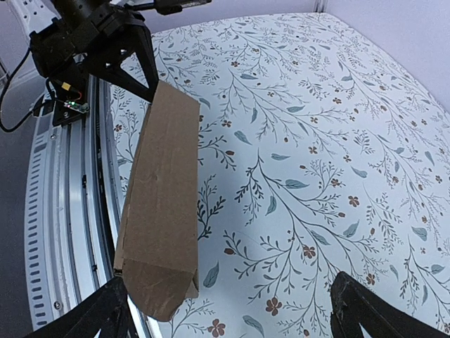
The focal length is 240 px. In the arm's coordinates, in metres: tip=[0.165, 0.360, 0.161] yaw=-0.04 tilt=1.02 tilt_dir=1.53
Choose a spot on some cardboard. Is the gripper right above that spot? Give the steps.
Cardboard: pixel (157, 253)
Where the gripper would land: (229, 302)
Gap right in the image ≈ -0.042 m
Gap up in the image ≈ 0.023 m
Image right, in the arm's axes = (cos(yaw), sin(yaw)) = (cos(-0.04), sin(-0.04)) = (0.999, -0.040)
Image up, in the arm's axes = (-sin(yaw), cos(yaw)) = (0.040, 0.999)
Move = gap right × image right + gap up × image up = -0.042 × (0.999, -0.040) + 0.023 × (0.040, 0.999) = (-0.041, 0.025) m
Target = tip + move = (0.165, 0.360) + (-0.041, 0.025) = (0.124, 0.385) m
Length of the move = √((-0.041)² + 0.025²) = 0.048 m
Lined up (within 0.02 m)? 0.048 ≥ 0.02, so no
